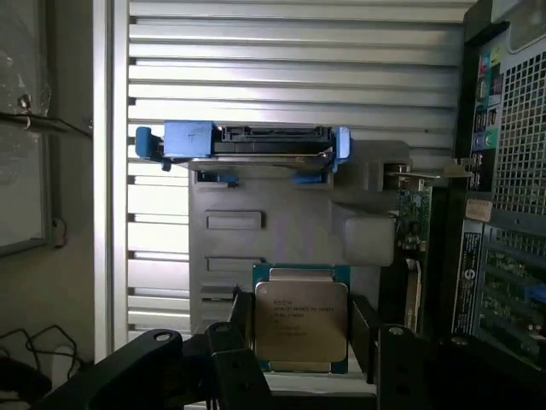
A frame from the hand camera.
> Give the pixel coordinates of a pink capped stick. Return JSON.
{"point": null}
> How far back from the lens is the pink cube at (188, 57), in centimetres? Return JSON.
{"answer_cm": null}
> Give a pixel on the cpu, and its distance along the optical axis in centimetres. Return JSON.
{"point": [300, 318], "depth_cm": 13.5}
